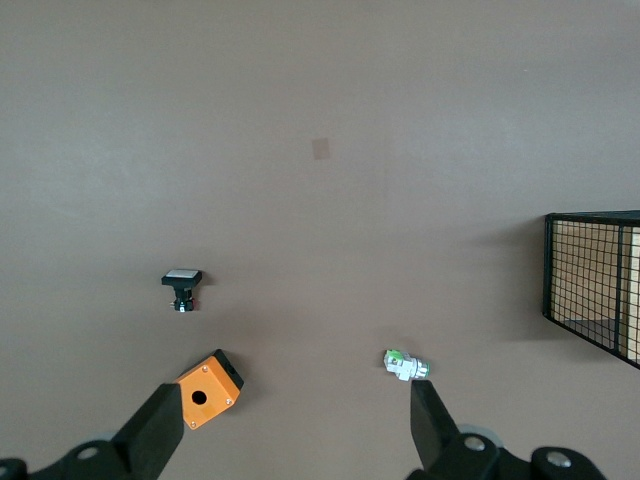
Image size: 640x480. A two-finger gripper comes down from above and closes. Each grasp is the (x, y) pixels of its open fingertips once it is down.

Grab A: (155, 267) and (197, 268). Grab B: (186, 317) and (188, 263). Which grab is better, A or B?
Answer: B

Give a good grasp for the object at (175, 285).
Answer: [[185, 265], [189, 314]]

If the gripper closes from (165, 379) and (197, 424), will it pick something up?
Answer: No

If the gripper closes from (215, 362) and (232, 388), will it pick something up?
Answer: No

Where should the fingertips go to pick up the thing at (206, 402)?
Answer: [[188, 365], [241, 394]]

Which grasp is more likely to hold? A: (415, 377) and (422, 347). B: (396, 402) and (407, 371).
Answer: A

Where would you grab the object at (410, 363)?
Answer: [[386, 377], [427, 347]]

